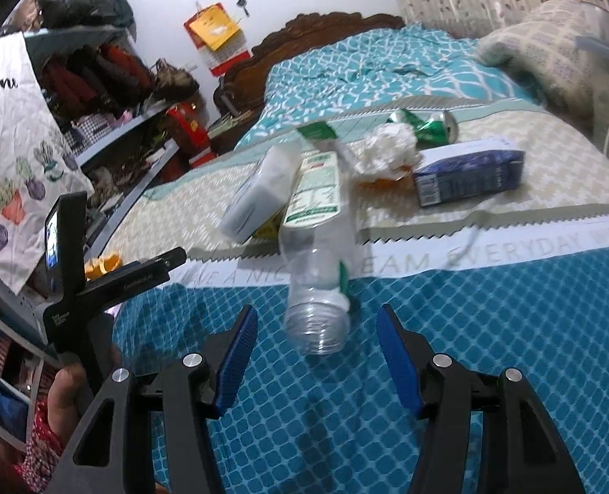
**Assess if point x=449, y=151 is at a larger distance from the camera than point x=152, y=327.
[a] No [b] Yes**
[a] No

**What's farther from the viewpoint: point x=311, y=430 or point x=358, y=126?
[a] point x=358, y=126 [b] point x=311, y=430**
[a] point x=358, y=126

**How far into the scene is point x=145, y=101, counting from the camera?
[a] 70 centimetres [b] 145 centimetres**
[b] 145 centimetres

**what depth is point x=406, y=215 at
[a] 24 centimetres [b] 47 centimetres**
[a] 24 centimetres

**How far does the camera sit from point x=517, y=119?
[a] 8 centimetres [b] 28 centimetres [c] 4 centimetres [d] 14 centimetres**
[b] 28 centimetres

